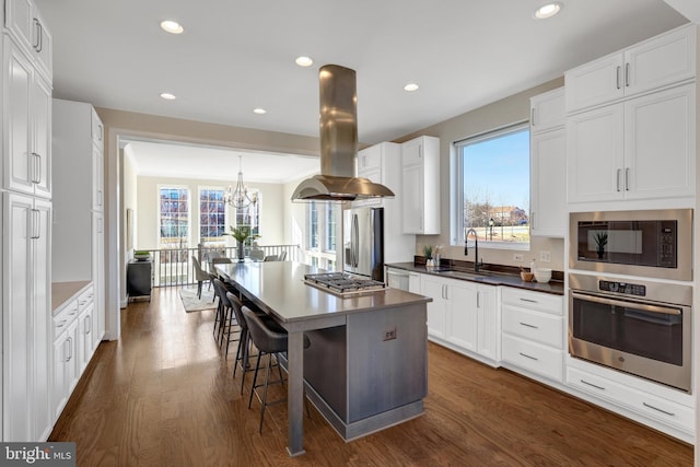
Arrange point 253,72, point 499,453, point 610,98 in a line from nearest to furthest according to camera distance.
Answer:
point 499,453 < point 610,98 < point 253,72

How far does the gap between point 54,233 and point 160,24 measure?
2.40 metres

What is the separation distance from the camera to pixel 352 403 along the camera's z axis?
7.47 ft

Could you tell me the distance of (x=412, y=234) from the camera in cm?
524

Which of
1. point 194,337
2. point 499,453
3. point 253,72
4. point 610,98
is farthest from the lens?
point 194,337

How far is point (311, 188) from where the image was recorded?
10.0 feet

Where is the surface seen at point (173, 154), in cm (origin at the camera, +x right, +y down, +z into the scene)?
(-363, -162, 706)

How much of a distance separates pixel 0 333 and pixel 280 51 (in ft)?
8.49

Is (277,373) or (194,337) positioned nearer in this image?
(277,373)

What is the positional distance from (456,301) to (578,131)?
1982mm

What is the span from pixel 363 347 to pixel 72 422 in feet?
7.13

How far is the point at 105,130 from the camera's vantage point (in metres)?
4.25

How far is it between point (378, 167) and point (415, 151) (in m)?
0.58

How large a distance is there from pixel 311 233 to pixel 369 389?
6.98 m

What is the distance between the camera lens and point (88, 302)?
328 centimetres

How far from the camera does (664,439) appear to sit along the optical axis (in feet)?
7.48

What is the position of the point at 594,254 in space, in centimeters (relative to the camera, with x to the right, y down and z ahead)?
(189, 16, 266)

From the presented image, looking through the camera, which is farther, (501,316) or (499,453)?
(501,316)

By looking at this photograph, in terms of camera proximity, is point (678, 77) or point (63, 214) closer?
point (678, 77)

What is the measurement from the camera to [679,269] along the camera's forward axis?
7.24ft

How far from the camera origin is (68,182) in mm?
3525

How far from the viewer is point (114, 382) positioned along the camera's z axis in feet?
10.3

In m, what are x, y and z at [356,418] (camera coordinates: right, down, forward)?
(0.04, 1.23, 2.29)
